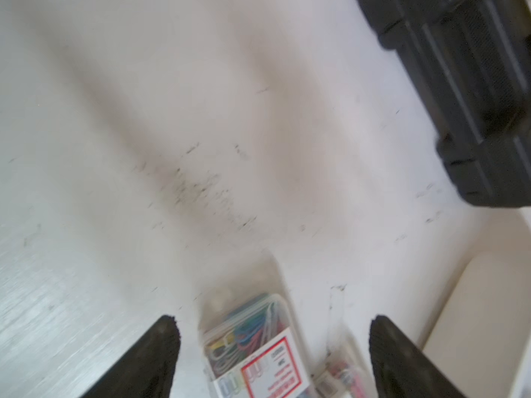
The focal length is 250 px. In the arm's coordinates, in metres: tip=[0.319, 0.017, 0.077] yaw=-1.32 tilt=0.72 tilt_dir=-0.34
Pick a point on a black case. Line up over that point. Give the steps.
Black case: pixel (447, 13)
Going straight down, the gripper lands at: (227, 286)
Error right in the image ≈ 0.137 m
Error up in the image ≈ 0.173 m
Image right, in the arm's axes = (cos(yaw), sin(yaw)) = (cos(-1.32), sin(-1.32)) = (0.248, -0.969)
Image up, in the arm's axes = (-sin(yaw), cos(yaw)) = (0.969, 0.248)
Move = error right × image right + error up × image up = 0.137 × (0.248, -0.969) + 0.173 × (0.969, 0.248) = (0.202, -0.090) m
New position = tip + move = (0.319, 0.017) + (0.202, -0.090) = (0.521, -0.073) m
Length of the move = √(0.202² + (-0.090)²) = 0.221 m
Lined up before moving (within 0.02 m)? 0.221 ≥ 0.02, so no
